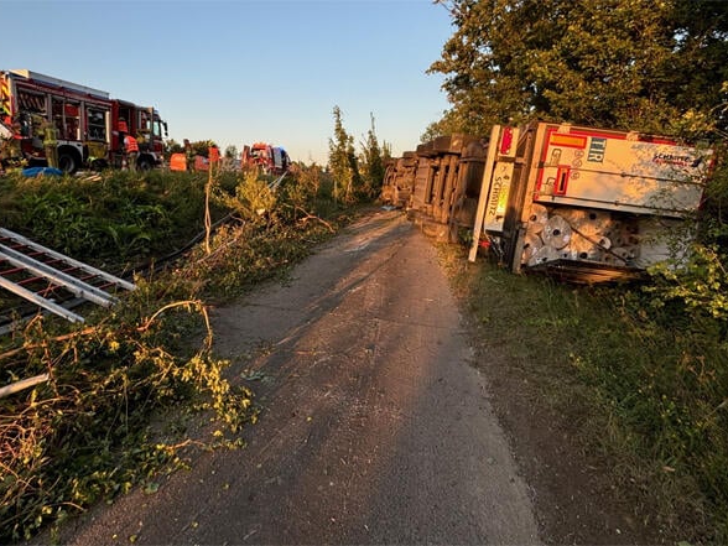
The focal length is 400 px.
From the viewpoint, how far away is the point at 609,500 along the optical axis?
2.27 meters

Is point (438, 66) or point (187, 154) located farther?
point (187, 154)

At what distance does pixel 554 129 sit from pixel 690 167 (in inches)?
60.0

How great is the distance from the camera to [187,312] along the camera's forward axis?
14.0 ft

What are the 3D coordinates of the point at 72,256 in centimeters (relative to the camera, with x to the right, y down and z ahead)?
(-483, -27, 624)

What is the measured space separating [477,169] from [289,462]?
5775mm

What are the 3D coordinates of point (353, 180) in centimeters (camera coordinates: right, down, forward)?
(-55, -429, 1856)

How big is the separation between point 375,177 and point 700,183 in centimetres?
1670

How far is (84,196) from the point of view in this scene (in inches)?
297

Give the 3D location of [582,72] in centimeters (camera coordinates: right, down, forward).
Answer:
(493, -457, 963)

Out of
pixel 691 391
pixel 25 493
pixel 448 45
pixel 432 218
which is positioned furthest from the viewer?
pixel 448 45

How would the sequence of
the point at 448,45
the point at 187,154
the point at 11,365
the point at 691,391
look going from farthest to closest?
1. the point at 187,154
2. the point at 448,45
3. the point at 691,391
4. the point at 11,365

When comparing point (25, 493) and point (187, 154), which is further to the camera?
point (187, 154)

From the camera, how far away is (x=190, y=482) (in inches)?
85.0

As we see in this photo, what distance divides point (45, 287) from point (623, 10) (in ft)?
36.8

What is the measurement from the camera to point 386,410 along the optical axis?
2.97 m

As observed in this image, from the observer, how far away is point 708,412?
2.77 m

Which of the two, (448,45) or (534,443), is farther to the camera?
(448,45)

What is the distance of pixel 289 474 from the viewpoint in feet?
7.46

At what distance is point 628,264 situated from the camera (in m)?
5.45

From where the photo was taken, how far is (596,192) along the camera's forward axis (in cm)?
526

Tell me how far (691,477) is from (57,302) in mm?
6022

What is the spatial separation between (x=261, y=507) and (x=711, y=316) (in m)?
3.87
